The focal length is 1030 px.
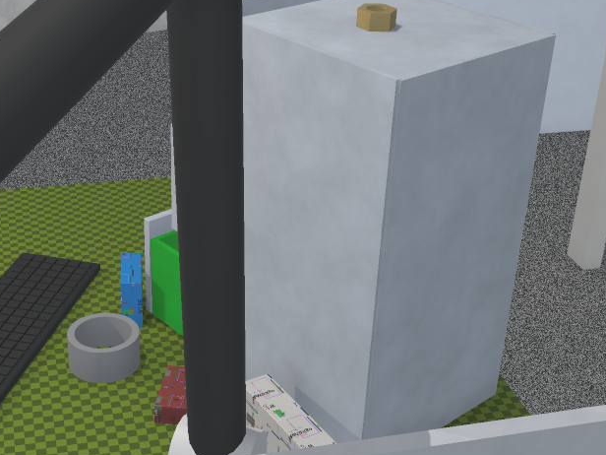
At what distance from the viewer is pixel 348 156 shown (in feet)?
3.486

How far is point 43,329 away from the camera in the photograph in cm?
142.0

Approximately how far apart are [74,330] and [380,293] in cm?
47.5

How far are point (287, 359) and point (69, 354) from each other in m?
0.309

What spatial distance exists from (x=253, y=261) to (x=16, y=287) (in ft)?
1.492

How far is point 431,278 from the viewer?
1151 millimetres

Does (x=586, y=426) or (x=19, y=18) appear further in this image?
(x=586, y=426)

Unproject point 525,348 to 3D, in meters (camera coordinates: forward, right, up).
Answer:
(2.610, 0.561, -0.303)

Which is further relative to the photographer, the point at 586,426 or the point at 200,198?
the point at 586,426

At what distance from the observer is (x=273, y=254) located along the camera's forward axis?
1.206m

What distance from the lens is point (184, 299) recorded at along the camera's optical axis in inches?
34.55

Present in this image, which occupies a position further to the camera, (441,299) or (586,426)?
(441,299)

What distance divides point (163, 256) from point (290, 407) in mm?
334

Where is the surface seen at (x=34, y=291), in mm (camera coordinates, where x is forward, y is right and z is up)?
(1501, -395, -94)

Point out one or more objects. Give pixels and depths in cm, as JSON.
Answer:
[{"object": "nut", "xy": [376, 17], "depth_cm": 111.4}, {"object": "box", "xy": [132, 287], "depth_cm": 142.8}]

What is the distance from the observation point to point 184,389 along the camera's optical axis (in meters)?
1.294

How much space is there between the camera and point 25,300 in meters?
1.476

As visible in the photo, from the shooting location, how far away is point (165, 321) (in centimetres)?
146.1
